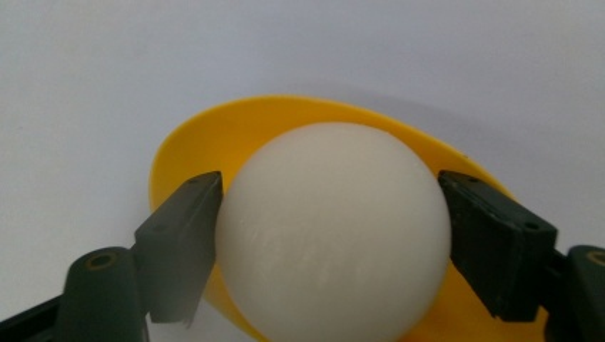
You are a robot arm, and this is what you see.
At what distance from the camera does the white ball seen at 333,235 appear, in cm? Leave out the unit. 7.0
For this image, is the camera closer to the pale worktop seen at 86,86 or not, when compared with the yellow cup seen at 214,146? Nope.
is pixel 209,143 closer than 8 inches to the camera Yep.
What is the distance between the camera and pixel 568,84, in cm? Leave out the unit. 14.9
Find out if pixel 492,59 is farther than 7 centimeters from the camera Yep.
